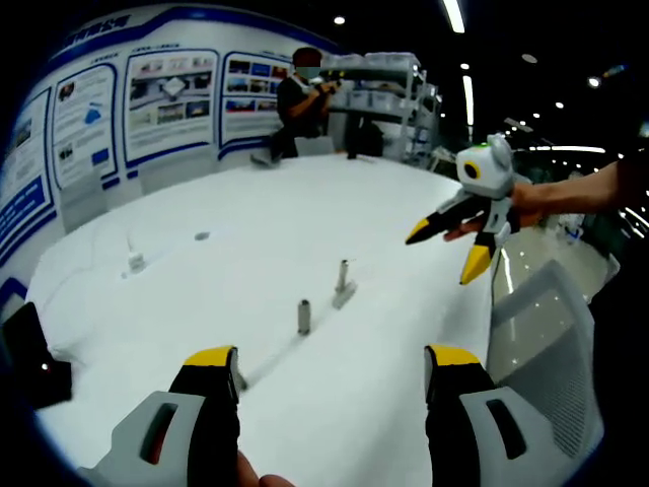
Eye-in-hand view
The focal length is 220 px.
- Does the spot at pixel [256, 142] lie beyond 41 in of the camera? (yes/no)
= Yes
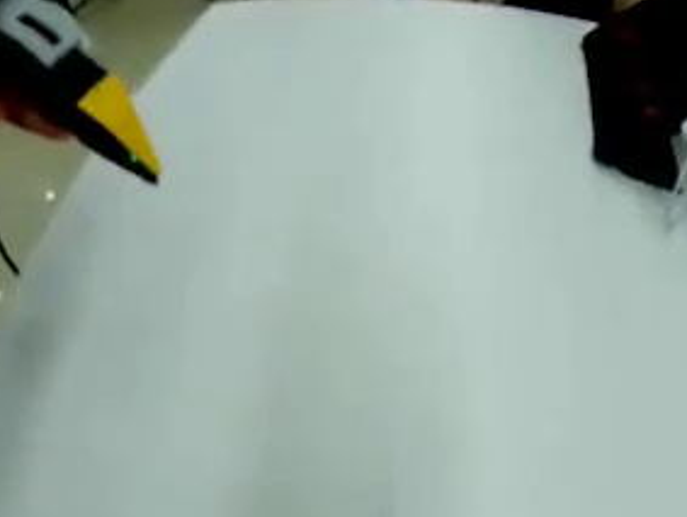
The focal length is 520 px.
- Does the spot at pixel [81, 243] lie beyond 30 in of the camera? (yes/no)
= No
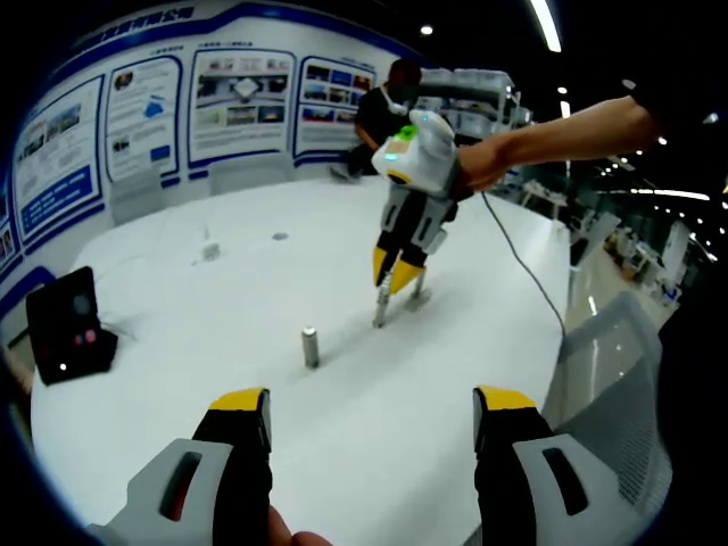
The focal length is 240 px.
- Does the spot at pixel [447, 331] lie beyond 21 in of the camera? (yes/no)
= No
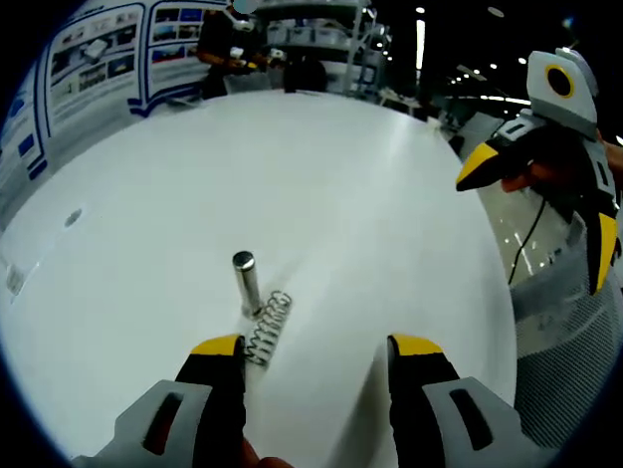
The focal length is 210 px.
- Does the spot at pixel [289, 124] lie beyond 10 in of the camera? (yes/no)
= Yes
